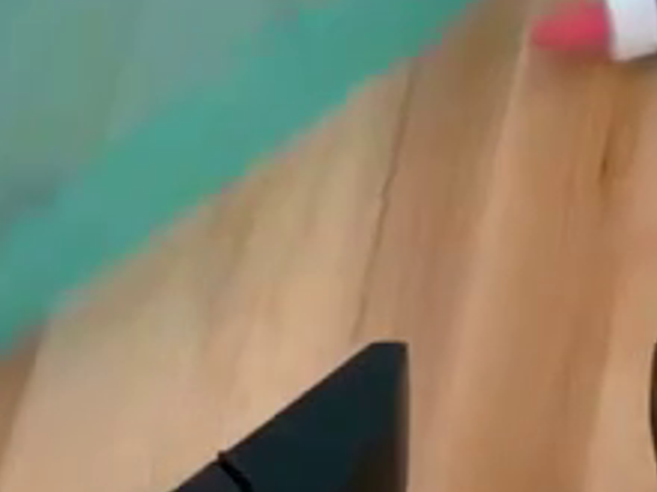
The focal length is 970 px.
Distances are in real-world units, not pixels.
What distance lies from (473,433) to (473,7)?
0.461 ft

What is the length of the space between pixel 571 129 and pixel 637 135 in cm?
2.1

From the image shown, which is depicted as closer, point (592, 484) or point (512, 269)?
point (592, 484)

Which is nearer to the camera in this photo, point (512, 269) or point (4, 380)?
point (512, 269)

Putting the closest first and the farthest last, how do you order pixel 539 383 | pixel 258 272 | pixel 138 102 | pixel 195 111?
pixel 195 111
pixel 539 383
pixel 258 272
pixel 138 102

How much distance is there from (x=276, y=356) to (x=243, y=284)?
2.6cm

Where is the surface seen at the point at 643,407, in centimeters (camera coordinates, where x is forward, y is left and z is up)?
(27.9, -9.3, -4.8)

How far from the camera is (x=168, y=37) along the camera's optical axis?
1.116 ft

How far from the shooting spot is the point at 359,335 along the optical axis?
0.302 metres

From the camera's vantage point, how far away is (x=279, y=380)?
0.303 m

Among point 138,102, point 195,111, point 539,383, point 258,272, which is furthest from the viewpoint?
point 138,102

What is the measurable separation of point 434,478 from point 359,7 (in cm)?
13.8

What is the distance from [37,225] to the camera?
0.854 feet

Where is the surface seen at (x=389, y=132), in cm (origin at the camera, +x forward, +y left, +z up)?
(31.7, -2.1, 3.7)

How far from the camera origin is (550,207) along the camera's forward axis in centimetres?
30.0

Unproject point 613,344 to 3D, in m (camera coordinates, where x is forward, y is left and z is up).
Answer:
(0.285, -0.086, -0.030)

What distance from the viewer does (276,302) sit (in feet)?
1.016

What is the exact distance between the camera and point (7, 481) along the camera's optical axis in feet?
1.024

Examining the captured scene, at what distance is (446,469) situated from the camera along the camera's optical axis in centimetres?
28.6

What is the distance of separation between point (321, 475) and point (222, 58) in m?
0.275

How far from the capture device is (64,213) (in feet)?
0.858

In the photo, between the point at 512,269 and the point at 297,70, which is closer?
the point at 297,70

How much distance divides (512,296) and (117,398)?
0.415 feet
